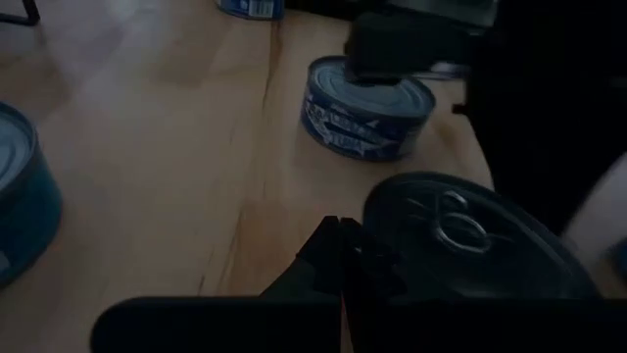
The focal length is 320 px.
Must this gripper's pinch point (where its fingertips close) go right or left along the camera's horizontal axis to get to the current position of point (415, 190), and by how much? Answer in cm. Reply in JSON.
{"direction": "right", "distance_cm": 3.4}

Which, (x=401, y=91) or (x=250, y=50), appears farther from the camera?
(x=250, y=50)

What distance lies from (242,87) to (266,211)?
0.125 metres

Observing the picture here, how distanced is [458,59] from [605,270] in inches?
5.50

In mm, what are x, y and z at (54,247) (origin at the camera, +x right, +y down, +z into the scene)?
(-97, 25, 116)

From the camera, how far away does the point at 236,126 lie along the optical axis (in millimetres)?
198

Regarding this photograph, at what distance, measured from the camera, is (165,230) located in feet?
0.430

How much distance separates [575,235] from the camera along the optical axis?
182mm

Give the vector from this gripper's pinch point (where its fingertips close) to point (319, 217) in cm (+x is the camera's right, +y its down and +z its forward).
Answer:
(-0.8, -0.1, 4.5)

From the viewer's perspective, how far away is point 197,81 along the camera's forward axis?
231 millimetres

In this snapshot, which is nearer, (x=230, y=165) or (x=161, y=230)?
(x=161, y=230)

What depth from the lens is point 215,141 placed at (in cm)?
18.2

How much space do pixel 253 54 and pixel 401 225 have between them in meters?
0.227

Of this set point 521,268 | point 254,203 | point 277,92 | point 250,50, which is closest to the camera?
point 521,268

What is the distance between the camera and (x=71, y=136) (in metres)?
0.162

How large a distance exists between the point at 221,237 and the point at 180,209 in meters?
0.024

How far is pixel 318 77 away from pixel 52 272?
6.32 inches

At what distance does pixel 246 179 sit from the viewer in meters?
0.164

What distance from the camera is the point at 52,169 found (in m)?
0.143

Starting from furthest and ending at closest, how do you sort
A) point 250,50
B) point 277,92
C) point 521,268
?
point 250,50 → point 277,92 → point 521,268

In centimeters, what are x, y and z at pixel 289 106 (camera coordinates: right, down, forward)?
(-1.9, -5.3, 23.0)

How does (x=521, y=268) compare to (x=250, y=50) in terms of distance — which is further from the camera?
(x=250, y=50)

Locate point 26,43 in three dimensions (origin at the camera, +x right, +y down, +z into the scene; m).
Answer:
(-0.208, -0.097, 0.226)

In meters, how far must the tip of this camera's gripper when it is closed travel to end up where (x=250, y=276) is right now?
0.042

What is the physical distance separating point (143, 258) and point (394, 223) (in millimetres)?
99

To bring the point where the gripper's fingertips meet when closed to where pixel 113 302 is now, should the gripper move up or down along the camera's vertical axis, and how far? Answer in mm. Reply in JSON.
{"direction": "down", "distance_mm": 23}

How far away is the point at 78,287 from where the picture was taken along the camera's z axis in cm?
10.7
